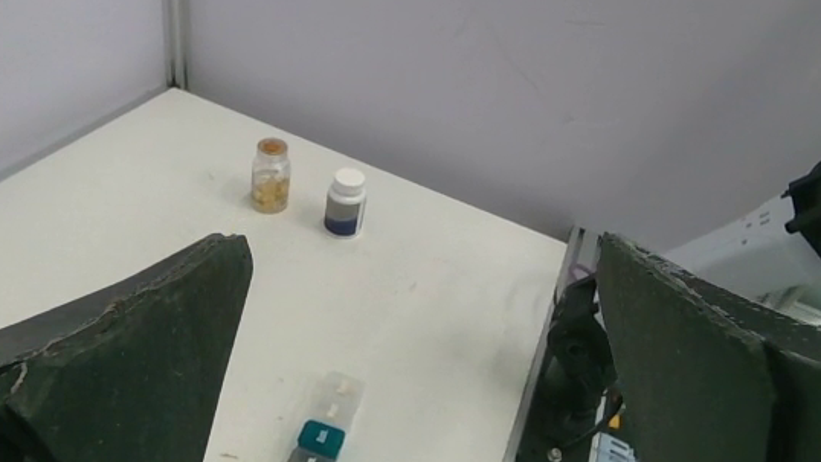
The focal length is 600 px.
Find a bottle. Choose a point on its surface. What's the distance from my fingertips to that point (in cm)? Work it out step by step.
Where the fingertips would meet: pixel (419, 245), depth ≈ 14.9 cm
Bottle: pixel (270, 166), depth ≈ 77.6 cm
Forward = object depth − fingertip depth = 77.6 − 14.9 = 62.7 cm
Right of the fingertips ≈ -19.2 cm
Down from the fingertips ≈ -2.5 cm
Straight-line distance = √(forward² + right² + down²) = √(62.7² + (-19.2)² + (-2.5)²) = 65.6 cm
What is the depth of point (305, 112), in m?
1.00
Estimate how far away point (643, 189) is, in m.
0.85
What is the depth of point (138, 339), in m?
0.09
